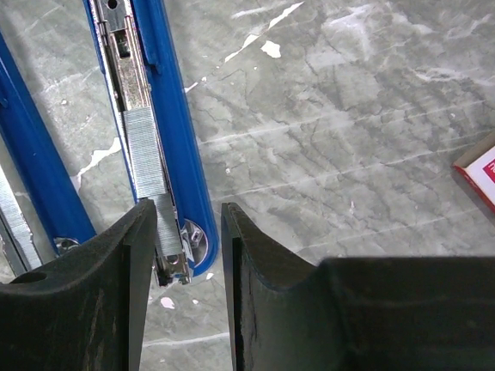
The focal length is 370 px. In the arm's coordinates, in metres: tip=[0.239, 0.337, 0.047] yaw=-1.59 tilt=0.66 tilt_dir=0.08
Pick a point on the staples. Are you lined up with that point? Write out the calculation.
Staples: pixel (144, 152)
Going straight down, the gripper lands at: (194, 192)
Gap right in the image ≈ -0.019 m
Gap up in the image ≈ 0.022 m
Image right, in the arm's axes = (cos(yaw), sin(yaw)) = (cos(-1.59), sin(-1.59)) = (-0.019, -1.000)
Image up, in the arm's axes = (-sin(yaw), cos(yaw)) = (1.000, -0.019)
Move = gap right × image right + gap up × image up = -0.019 × (-0.019, -1.000) + 0.022 × (1.000, -0.019) = (0.022, 0.019) m
Goal = tip + move = (0.239, 0.337) + (0.022, 0.019) = (0.261, 0.356) m
Length of the move = √(0.022² + 0.019²) = 0.029 m
Lined up (within 0.02 m)? 0.029 ≥ 0.02, so no
